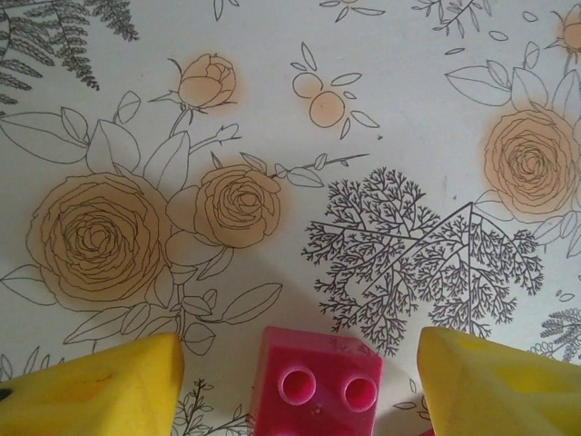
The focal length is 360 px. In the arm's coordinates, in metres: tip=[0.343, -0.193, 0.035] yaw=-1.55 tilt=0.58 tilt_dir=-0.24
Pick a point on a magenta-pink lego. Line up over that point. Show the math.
Magenta-pink lego: at (318, 386)
Going straight down, the gripper lands at: (300, 348)
Error right in the image ≈ 0.004 m
Error up in the image ≈ -0.009 m
Image right, in the arm's axes = (cos(yaw), sin(yaw)) = (cos(-1.55), sin(-1.55)) = (0.021, -1.000)
Image up, in the arm's axes = (-sin(yaw), cos(yaw)) = (1.000, 0.021)
Move = error right × image right + error up × image up = 0.004 × (0.021, -1.000) + (-0.009) × (1.000, 0.021) = (-0.009, -0.004) m
Target = tip + move = (0.343, -0.193) + (-0.009, -0.004) = (0.334, -0.197) m
Distance to move = √((-0.009)² + (-0.004)²) = 0.010 m
Lined up before moving (within 0.02 m)? 0.010 < 0.02, so yes
